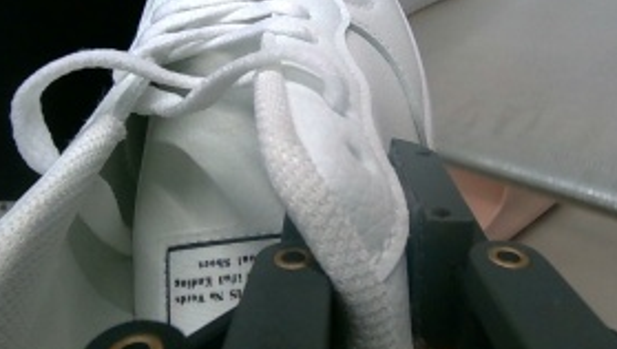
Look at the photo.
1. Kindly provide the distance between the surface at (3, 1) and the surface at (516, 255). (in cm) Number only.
122.4
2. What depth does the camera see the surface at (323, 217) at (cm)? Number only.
7.4
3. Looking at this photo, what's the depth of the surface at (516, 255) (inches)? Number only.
2.8
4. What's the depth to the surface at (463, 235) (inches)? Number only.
3.0
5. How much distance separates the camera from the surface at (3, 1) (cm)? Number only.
102.0
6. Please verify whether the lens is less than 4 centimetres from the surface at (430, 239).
no
